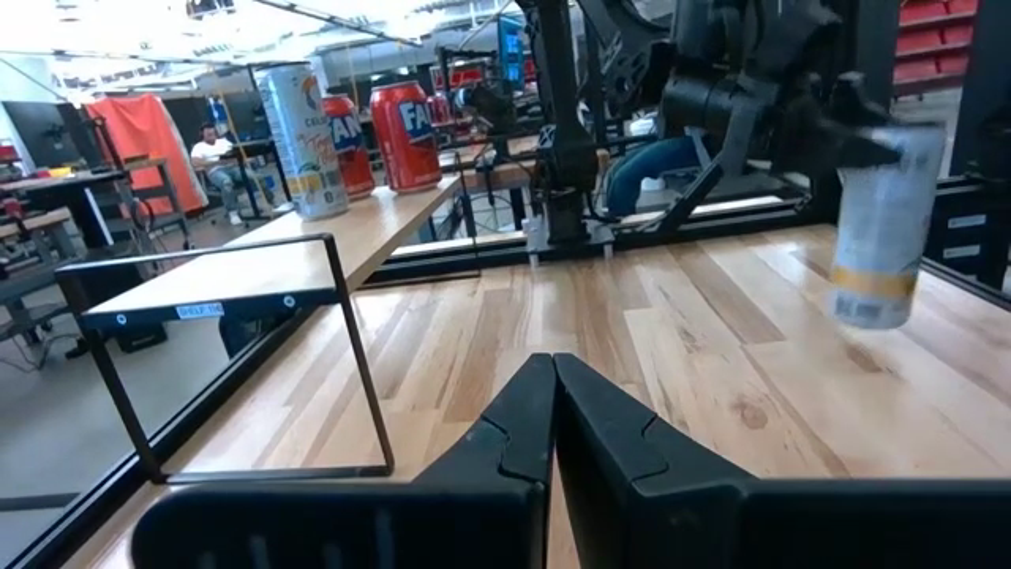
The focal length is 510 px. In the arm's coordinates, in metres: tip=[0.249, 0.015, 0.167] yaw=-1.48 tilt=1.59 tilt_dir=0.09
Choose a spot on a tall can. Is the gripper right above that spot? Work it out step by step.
Tall can: pixel (886, 206)
Spot straight below the gripper: below the image
Error right in the image ~ 0.260 m
Error up in the image ~ 0.273 m
Image right, in the arm's axes = (cos(yaw), sin(yaw)) = (cos(-1.48), sin(-1.48)) = (0.091, -0.996)
Image up, in the arm's axes = (-sin(yaw), cos(yaw)) = (0.996, 0.091)
Move = error right * image right + error up * image up = 0.260 * (0.091, -0.996) + 0.273 * (0.996, 0.091) = (0.296, -0.234) m
Target = tip + move = (0.249, 0.015) + (0.296, -0.234) = (0.545, -0.219) m
Length of the move = sqrt(0.296**2 + (-0.234)**2) = 0.377 m
Lined up (within 0.02 m)? 0.377 >= 0.02, so no
